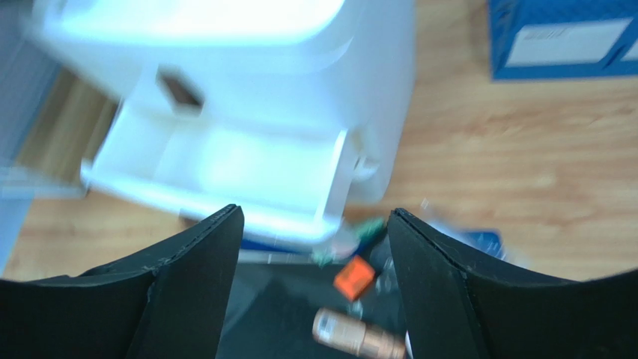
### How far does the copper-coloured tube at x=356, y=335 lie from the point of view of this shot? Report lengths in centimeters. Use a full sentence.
Measured from the camera, the copper-coloured tube at x=356, y=335 is 29.2cm away.

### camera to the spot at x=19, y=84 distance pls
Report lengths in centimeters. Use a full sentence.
The range from the camera to the spot at x=19, y=84 is 57.5cm.

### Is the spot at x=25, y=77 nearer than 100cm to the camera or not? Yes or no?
yes

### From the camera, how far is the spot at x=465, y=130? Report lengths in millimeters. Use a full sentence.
Seen from the camera, the spot at x=465, y=130 lies at a depth of 369mm.

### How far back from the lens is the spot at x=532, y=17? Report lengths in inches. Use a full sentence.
The depth of the spot at x=532, y=17 is 12.4in.

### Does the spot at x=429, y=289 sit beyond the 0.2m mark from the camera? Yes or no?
no

